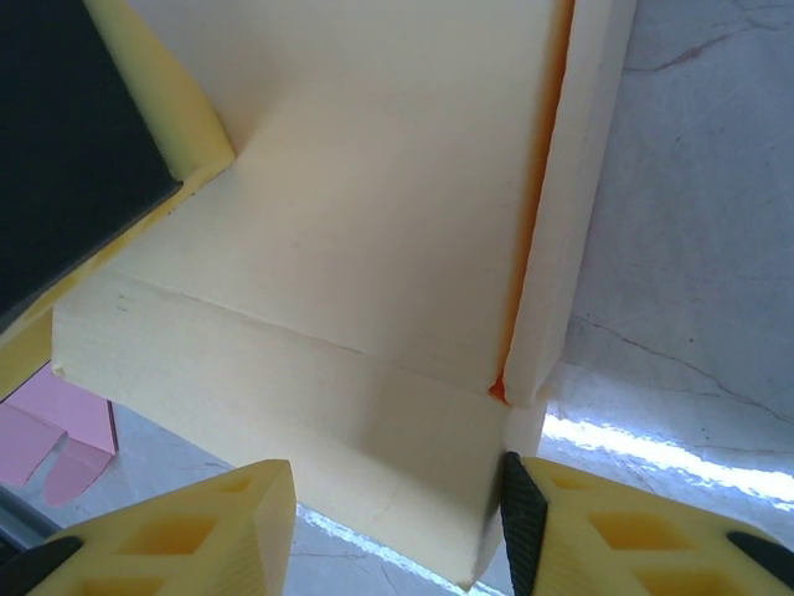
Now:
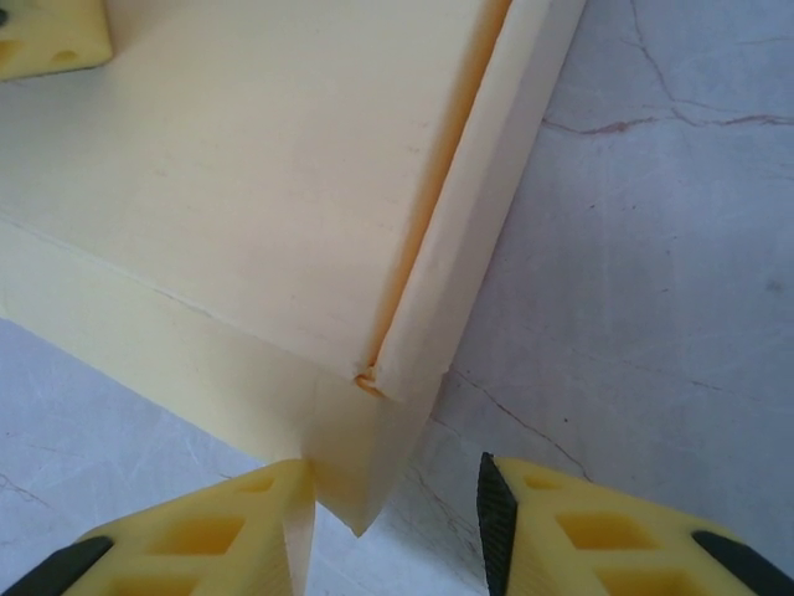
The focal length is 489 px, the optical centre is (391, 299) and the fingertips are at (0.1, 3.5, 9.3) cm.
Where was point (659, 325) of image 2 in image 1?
[772, 236]
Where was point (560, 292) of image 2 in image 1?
[662, 226]
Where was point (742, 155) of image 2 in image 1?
out of view
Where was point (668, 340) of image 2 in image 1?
[785, 248]
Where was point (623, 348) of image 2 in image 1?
[736, 264]
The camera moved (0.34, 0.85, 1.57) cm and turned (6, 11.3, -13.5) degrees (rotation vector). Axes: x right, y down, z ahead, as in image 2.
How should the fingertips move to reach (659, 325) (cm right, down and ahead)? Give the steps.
Match in image 1: (772, 236)
Lens distortion: small
Without the rotation = (772, 236) rotated by (-6, -11.3, 13.5) degrees = (635, 361)
Shift in y = 361 - 325 = 36 px
Pixels from centre = 361 - 299 = 62 px
Depth = (focal length × move down - pixels from centre × move ahead) / shift = (489 × 0.85 - 62 × 1.57) / 36 = (415.65 - 97.34) / 36 = 318.31 / 36 = 8.8 cm
Right of the camera = (x - centre x) × depth / focal length = (659 - 391) × 8.8 / 489 = 4.8 cm
Down from the camera = (y - centre y) × depth / focal length = (325 - 299) × 8.8 / 489 = 0.5 cm
Offset = (right, down, depth) - fingertips = (4.8, 0.5, 8.8) - (0.1, 3.5, 9.3) = (4.7, -3.0, -0.5) cm
Between the fingers? no
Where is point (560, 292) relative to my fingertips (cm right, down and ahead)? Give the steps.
Match in image 1: (662, 226)
Lens distortion: small
Without the rotation = (662, 226) rotated by (-6, -11.3, 13.5) degrees = (550, 330)
Shift in y = 330 - 292 = 38 px
Pixels from centre = 330 - 299 = 31 px
Depth = (focal length × move down - pixels from centre × move ahead) / shift = (489 × 0.85 - 31 × 1.57) / 38 = (415.65 - 48.67) / 38 = 366.98 / 38 = 9.7 cm
Right of the camera = (x - centre x) × depth / focal length = (560 - 391) × 9.7 / 489 = 3.4 cm
Down from the camera = (y - centre y) × depth / focal length = (292 - 299) × 9.7 / 489 = -0.1 cm
Offset = (right, down, depth) - fingertips = (3.4, -0.1, 9.7) - (0.1, 3.5, 9.3) = (3.3, -3.6, 0.4) cm
Between the fingers? no
